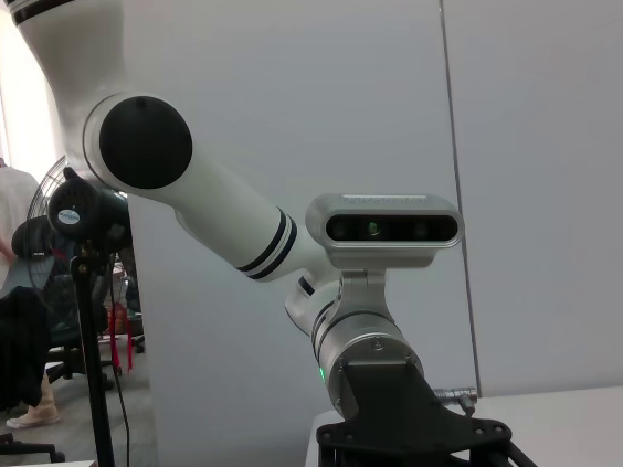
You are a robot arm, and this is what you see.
From the look of it, point column 546, row 457 is 23 inches from the camera.
The 3D distance between point column 360, row 96 and point column 295, row 368 comes to 13 inches.
The scene depth at point column 360, row 96 is 30 inches.
